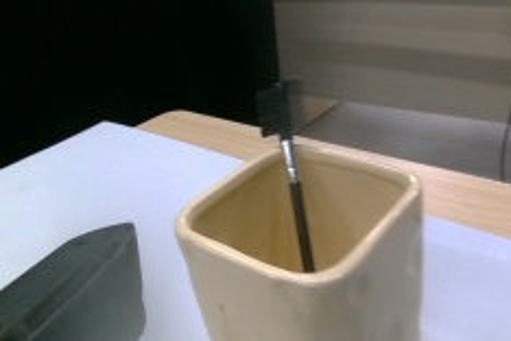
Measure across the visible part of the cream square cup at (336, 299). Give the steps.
Real size ≈ 9.5 cm
Edge pixels: (198, 296), (420, 301)
Size in pixels = √((420 - 198)² + (301 - 296)²) = 222 px
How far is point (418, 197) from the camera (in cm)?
18.7
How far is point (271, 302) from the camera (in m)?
0.161
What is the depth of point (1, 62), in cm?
81.7
